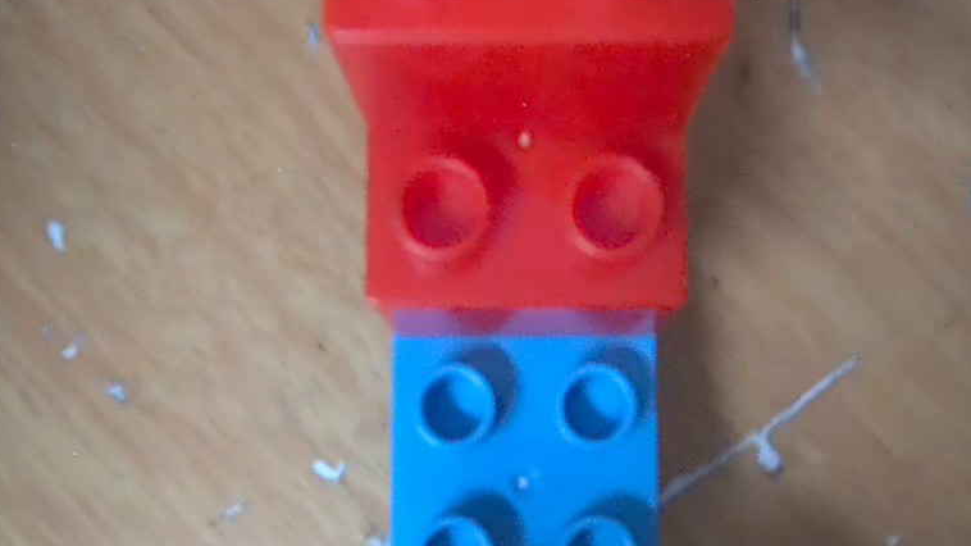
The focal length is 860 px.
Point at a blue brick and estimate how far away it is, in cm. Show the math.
Location: (522, 426)
Opposite edges: (392, 478), (657, 476)
Size in the image = sqrt((657 - 392)^2 + (478 - 476)^2) = 265 px
Actual size: about 3.0 cm
Distance from the camera = focal length * actual size / size in the image = 860 * 3.0 / 265 = 9.7 cm
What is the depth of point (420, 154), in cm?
8.6
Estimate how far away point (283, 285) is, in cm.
12.3
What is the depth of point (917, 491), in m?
0.120
